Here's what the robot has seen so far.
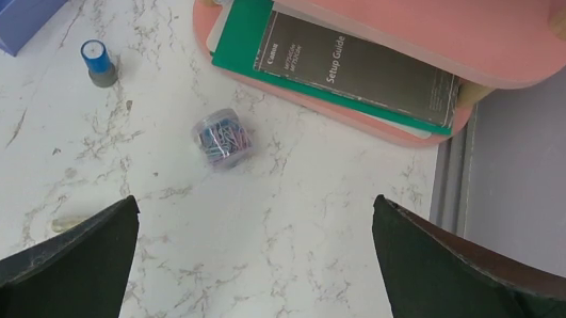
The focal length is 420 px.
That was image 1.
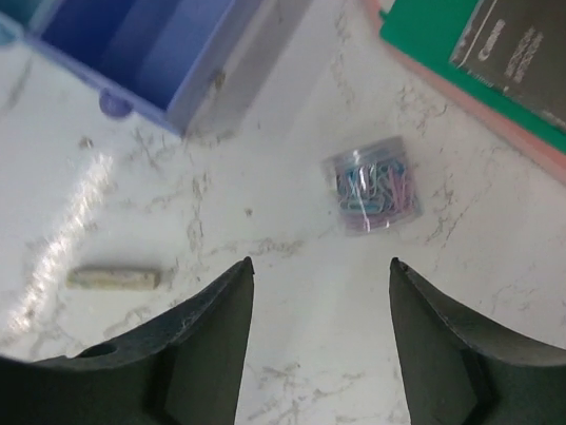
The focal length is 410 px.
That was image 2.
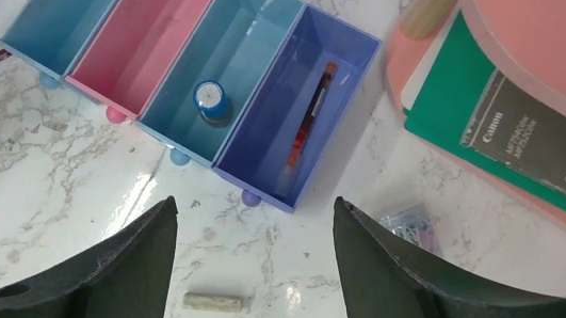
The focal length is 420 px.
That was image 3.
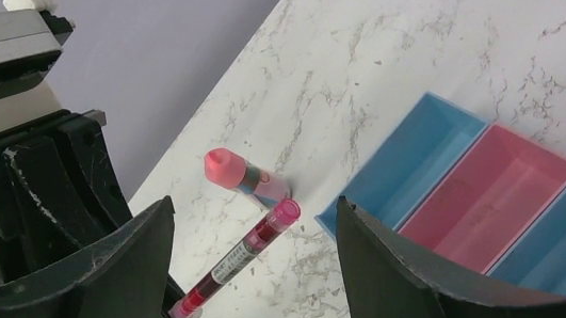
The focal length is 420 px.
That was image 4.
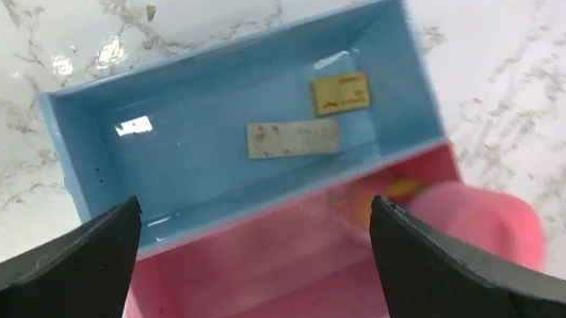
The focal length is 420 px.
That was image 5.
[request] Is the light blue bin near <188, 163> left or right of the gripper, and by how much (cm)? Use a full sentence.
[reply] The left/right gap between the gripper fingers and the light blue bin near <188, 163> measures 4.0 centimetres left.
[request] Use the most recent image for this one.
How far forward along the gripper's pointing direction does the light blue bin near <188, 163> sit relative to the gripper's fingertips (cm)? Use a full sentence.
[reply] The forward distance from the fingertips along the gripper's pointing direction to the light blue bin near <188, 163> is 7.4 centimetres.
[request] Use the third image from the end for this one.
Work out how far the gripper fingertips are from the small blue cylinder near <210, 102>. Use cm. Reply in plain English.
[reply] Distance from the fingertips to the small blue cylinder near <210, 102>: 21.8 centimetres.
